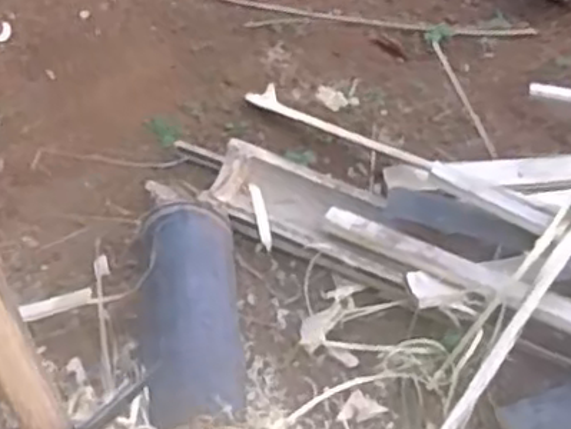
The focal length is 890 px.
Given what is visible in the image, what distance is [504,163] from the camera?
1025mm

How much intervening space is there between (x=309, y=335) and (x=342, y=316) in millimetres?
38

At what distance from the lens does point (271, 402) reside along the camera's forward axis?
0.817 metres

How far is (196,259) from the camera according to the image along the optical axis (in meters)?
0.845

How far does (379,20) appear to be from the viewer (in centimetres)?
121.6

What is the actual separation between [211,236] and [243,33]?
384 mm

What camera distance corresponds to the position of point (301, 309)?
2.945 feet

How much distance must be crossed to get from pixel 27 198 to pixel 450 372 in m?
0.474

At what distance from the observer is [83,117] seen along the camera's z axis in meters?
1.034

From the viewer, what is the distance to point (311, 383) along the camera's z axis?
0.839 metres

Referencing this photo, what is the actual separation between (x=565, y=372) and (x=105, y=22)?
0.711 m

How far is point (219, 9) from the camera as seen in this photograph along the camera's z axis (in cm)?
118.4

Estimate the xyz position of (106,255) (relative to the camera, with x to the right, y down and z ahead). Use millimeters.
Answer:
(-180, 41, 899)

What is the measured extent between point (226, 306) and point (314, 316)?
0.346ft

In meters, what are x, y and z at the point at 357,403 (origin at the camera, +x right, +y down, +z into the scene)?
(0.066, 0.176, 0.827)

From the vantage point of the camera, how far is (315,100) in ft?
3.580

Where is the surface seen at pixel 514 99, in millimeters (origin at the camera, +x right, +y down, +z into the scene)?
(291, -147, 1122)

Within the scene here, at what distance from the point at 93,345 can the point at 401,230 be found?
0.325m
